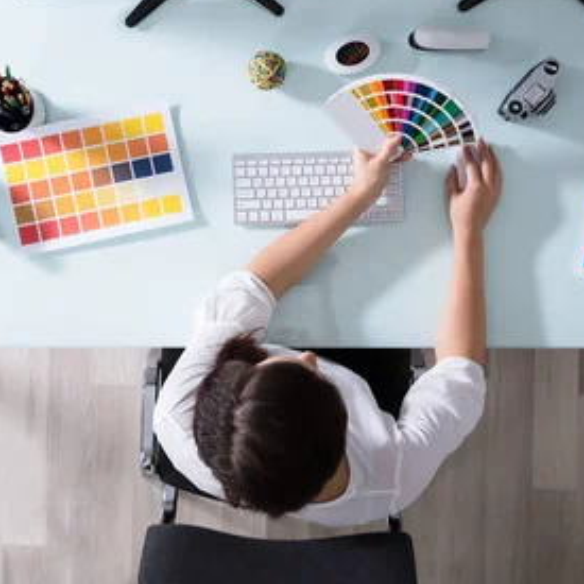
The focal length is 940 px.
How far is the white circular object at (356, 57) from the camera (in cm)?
170.4
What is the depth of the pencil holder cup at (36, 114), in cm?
169.5
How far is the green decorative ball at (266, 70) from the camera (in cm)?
168.9
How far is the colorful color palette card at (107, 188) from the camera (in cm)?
170.5
